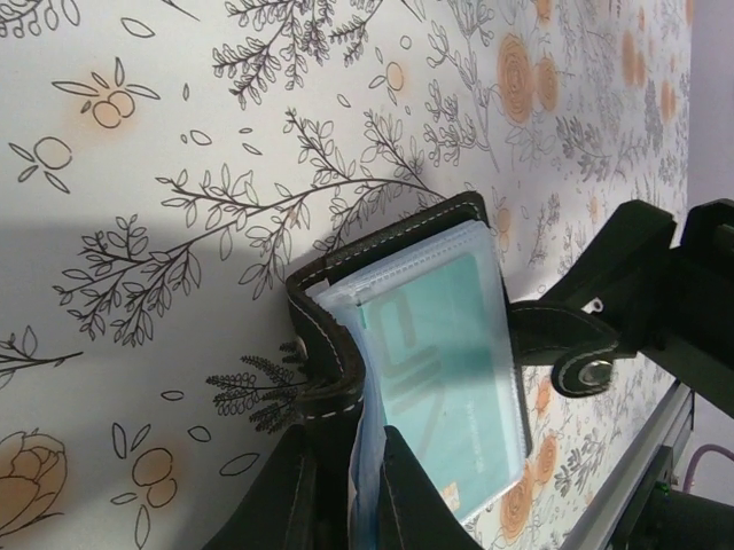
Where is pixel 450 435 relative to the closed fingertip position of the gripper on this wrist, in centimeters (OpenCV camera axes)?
(3.0, 1.5, 5.8)

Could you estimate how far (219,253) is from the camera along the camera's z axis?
0.11 metres

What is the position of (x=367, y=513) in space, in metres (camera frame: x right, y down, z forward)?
(0.000, 0.041, 0.086)

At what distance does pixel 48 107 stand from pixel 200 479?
0.08 m

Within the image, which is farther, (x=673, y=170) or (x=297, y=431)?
(x=673, y=170)

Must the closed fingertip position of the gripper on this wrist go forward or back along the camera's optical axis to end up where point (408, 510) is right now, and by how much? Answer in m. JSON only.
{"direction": "back", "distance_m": 0.034}

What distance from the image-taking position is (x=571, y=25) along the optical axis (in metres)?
0.29

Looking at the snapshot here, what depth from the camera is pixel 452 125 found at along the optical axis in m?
0.19

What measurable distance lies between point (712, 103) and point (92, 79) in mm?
767

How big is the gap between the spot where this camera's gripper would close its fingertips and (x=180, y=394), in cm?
3.8

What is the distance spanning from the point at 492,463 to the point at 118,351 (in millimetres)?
124

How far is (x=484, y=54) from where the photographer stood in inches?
8.11

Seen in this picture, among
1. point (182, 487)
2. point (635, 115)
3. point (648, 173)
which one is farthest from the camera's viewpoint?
point (648, 173)

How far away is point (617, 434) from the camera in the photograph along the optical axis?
1.343ft

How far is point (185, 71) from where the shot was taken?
102 millimetres

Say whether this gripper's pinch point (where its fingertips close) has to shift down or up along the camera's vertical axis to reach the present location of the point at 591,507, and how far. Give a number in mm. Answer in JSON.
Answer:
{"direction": "down", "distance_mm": 131}

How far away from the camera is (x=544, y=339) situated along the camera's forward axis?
18.2 cm

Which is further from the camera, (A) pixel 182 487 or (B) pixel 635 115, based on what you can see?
(B) pixel 635 115

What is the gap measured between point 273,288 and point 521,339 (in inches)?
3.95

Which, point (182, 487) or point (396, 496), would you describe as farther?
point (182, 487)

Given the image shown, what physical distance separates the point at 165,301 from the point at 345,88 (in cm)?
8.0

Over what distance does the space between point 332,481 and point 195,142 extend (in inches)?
2.91

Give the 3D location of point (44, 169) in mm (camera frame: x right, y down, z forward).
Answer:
(-56, -18, 82)

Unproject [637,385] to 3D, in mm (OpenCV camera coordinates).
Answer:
(239, 98, 455)

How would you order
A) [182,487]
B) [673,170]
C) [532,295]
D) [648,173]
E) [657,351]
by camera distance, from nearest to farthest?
[182,487]
[657,351]
[532,295]
[648,173]
[673,170]

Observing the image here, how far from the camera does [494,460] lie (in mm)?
166

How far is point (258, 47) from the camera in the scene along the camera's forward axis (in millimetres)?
117
